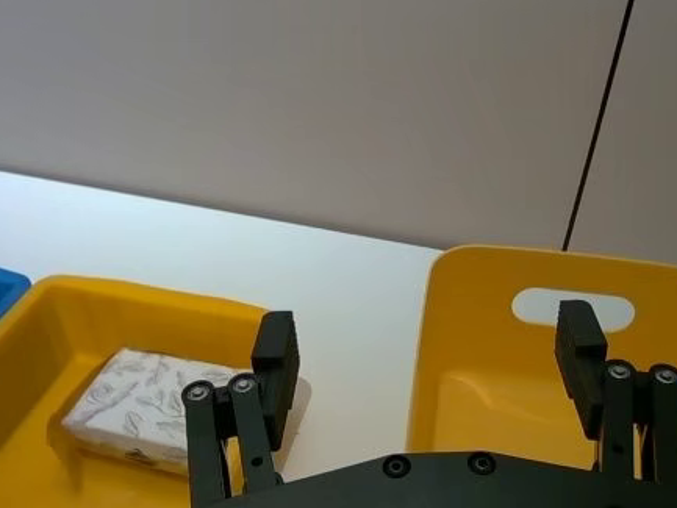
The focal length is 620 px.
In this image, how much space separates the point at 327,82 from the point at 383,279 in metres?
0.173

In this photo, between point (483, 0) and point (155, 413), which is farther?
point (483, 0)

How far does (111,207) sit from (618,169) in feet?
1.515

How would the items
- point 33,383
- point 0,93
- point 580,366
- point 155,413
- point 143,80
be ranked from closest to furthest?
point 580,366, point 155,413, point 33,383, point 143,80, point 0,93

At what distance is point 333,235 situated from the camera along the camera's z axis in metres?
0.580

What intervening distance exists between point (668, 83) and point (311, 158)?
29.8 cm

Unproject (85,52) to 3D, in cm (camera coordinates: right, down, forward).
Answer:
(-21.6, -17.3, 54.3)

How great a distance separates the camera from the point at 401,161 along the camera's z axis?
1.741ft

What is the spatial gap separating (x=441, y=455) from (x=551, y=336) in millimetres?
324

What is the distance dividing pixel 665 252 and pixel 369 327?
0.889ft

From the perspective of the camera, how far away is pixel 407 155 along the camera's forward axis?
1.720 ft

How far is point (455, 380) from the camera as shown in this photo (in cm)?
44.6

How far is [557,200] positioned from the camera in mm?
513

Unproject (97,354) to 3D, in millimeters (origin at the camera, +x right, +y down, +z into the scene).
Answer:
(-169, 70, 455)

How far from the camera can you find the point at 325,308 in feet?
1.663

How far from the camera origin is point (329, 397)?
17.33 inches

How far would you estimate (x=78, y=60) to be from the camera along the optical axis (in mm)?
549

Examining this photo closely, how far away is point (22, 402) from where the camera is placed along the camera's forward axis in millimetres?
418

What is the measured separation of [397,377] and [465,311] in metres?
0.078

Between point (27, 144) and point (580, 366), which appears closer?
point (580, 366)

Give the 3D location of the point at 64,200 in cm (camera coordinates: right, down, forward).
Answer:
(-26.0, -5.2, 61.4)

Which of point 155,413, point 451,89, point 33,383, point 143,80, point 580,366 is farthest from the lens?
point 143,80

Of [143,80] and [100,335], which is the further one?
[143,80]
